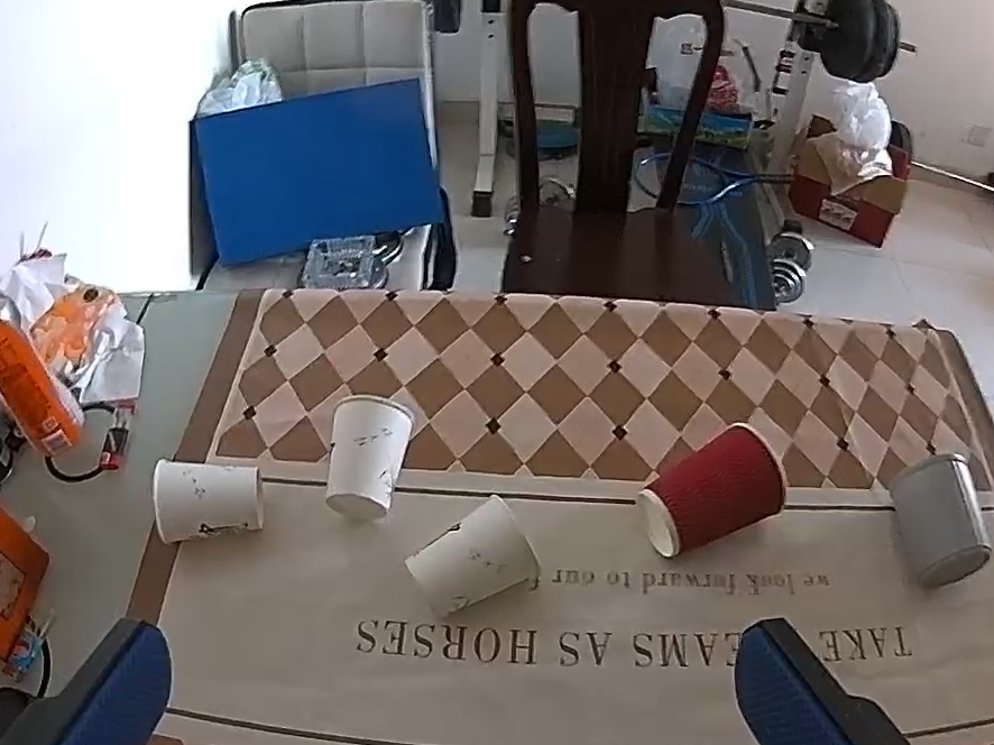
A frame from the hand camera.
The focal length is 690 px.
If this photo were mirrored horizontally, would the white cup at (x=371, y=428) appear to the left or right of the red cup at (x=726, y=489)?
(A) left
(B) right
B

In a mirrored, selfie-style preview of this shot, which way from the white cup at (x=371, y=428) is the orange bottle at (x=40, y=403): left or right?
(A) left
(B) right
B

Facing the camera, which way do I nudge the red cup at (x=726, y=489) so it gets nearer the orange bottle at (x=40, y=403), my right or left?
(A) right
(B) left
A

